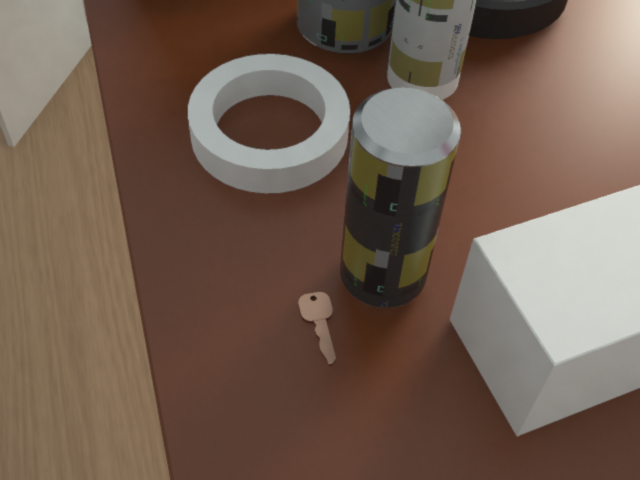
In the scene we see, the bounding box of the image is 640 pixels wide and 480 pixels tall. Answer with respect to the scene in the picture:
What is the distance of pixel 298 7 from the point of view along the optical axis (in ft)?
2.06

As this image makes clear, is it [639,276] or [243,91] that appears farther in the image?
[243,91]

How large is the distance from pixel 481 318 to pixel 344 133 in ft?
0.55

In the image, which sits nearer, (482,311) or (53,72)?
(482,311)

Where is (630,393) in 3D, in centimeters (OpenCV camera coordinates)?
(17.5, 8.6, 47.4)

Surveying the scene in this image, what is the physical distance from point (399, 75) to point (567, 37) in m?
0.15

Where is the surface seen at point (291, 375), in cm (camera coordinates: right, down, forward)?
(-1.6, 7.6, 47.4)

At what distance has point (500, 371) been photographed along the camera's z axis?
451 mm

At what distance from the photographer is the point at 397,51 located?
0.59 metres

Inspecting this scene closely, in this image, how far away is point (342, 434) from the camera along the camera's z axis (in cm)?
45.4

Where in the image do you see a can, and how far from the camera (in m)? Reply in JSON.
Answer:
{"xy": [395, 193], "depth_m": 0.414}

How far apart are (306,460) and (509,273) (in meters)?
0.14

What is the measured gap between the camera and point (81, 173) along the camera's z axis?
1764 millimetres

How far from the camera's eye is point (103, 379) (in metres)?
1.48

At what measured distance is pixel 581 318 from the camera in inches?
16.01

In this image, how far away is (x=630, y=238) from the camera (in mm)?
437

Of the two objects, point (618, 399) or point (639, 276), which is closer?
point (639, 276)

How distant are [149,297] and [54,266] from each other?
119.2cm
